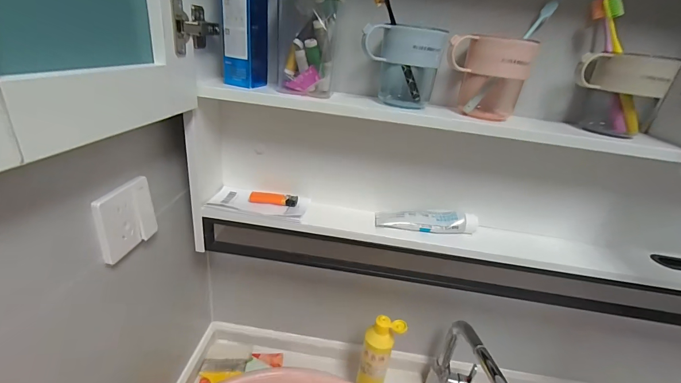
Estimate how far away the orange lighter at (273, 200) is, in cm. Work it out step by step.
Edges: (249, 196), (298, 201)
True size ≈ 8.4 cm
Apparent size = √((298 − 249)² + (201 − 196)²) = 49 px
Focal length ≈ 330 px
Distance = focal length × true size ÷ apparent size = 330 × 8.4 ÷ 49 = 56.6 cm
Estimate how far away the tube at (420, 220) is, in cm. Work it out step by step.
Edges: (374, 220), (477, 222)
True size ≈ 17.1 cm
Apparent size = √((477 − 374)² + (222 − 220)²) = 103 px
Distance = focal length × true size ÷ apparent size = 330 × 17.1 ÷ 103 = 54.8 cm
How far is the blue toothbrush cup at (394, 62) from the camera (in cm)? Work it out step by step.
Edges: (361, 42), (446, 42)
True size ≈ 12.0 cm
Apparent size = 446 − 361 = 85 px
Distance = focal length × true size ÷ apparent size = 330 × 12.0 ÷ 85 = 46.6 cm
